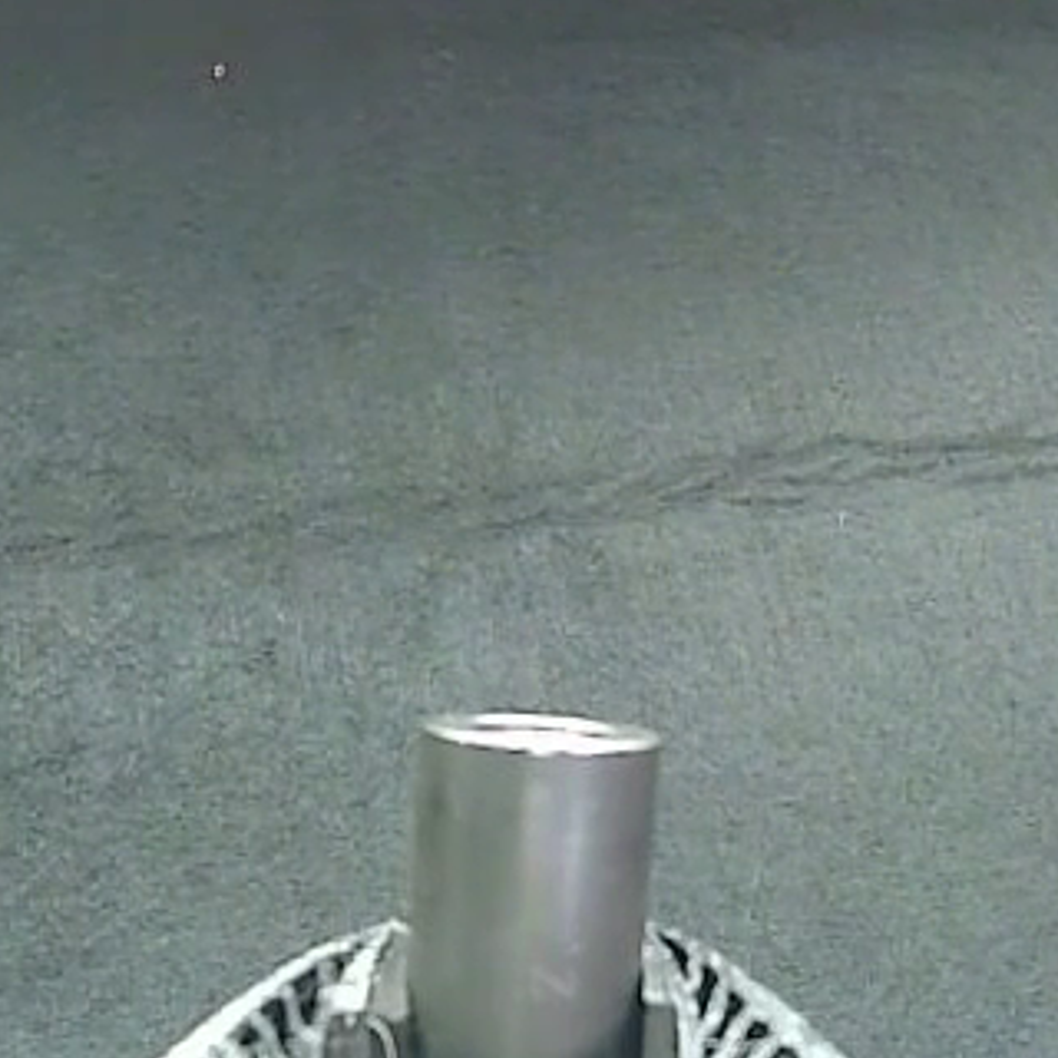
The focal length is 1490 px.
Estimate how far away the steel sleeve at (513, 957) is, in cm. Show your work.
Actual size ≈ 1.8 cm
Edge pixels: (408, 948), (639, 969)
Apparent size = √((639 - 408)² + (969 - 948)²) = 232 px
Distance = focal length × actual size / apparent size = 1490 × 1.8 / 232 = 11.6 cm
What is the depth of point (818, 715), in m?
0.317
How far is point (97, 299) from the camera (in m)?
0.329
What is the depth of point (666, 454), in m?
0.340
